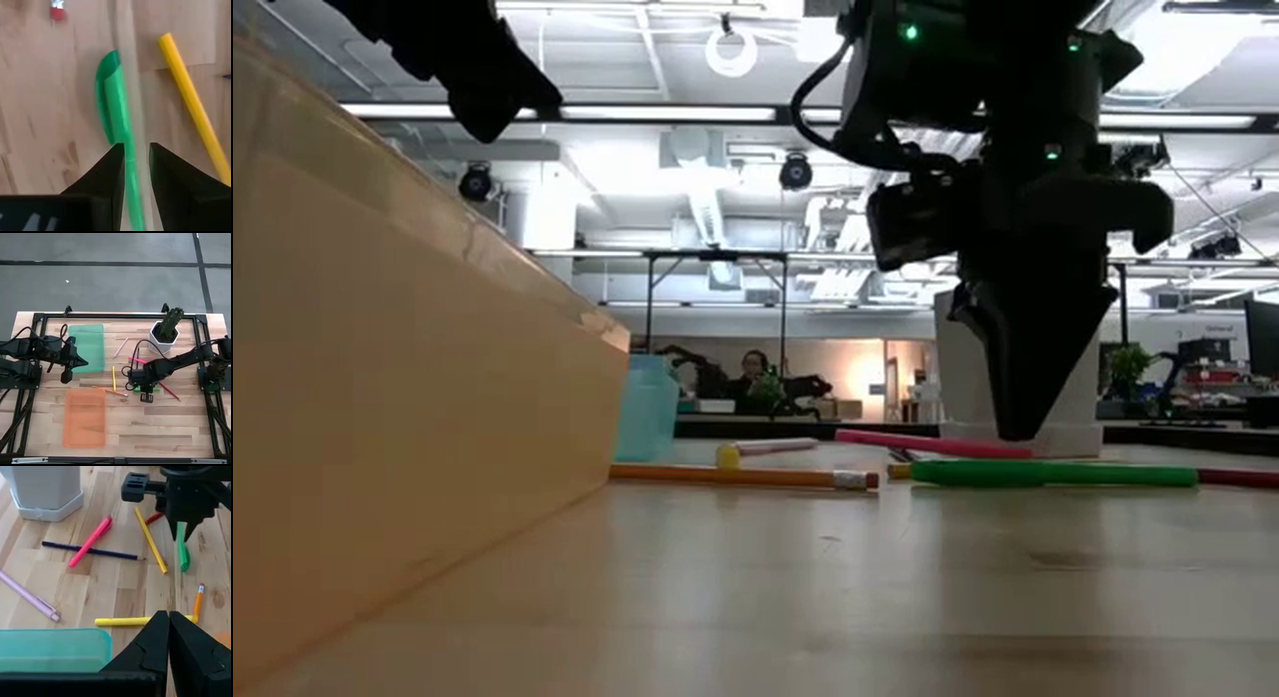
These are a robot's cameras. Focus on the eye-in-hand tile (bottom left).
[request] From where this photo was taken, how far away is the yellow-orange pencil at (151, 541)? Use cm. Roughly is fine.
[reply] 43cm, roughly.
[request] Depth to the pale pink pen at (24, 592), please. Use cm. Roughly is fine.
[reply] 38cm, roughly.
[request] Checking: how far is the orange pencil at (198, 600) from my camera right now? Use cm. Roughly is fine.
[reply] Roughly 36cm.
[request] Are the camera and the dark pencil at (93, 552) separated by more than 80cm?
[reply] No.
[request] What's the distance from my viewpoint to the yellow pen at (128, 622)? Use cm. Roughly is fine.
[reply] It's about 34cm away.
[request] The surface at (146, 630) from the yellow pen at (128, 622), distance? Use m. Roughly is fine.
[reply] Somewhere around 0.26m.
